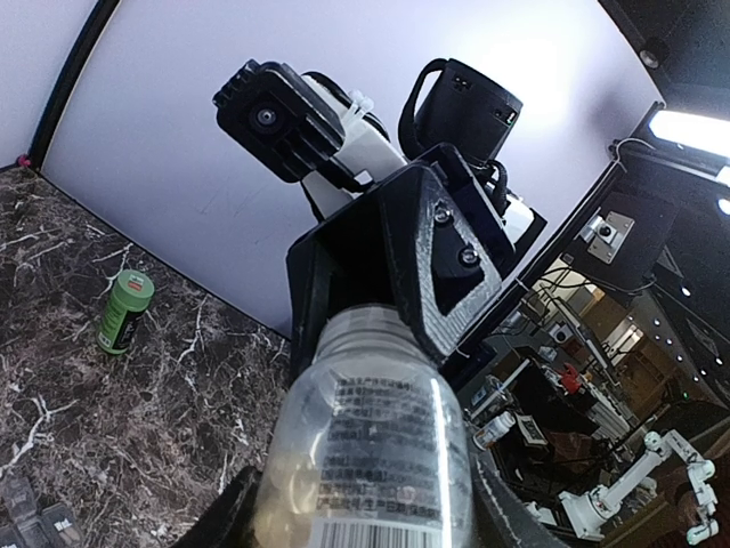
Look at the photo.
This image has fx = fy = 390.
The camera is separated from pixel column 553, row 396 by 3.07m.
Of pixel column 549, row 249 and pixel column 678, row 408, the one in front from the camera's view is pixel column 549, row 249.
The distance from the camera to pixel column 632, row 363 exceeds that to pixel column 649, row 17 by 2.97m.
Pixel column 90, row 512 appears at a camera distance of 0.27m.
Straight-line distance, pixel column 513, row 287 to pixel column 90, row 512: 0.81m.
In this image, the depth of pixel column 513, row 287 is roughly 0.79m.
